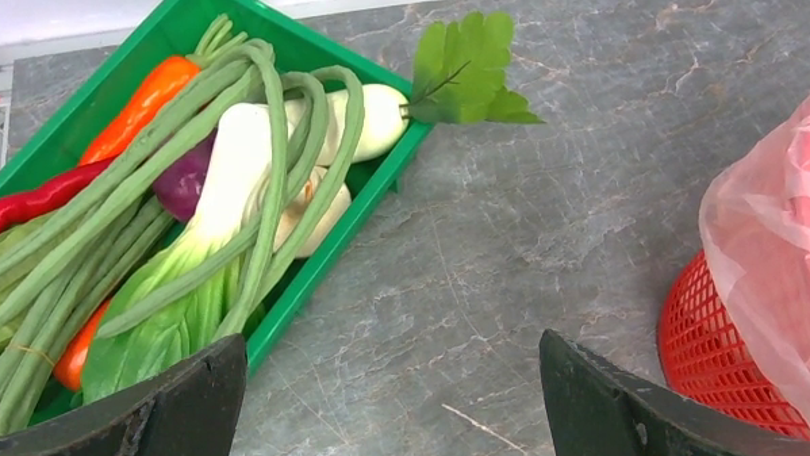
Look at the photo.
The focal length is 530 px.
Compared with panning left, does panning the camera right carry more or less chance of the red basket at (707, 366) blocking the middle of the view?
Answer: more
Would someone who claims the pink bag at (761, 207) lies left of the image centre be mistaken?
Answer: yes
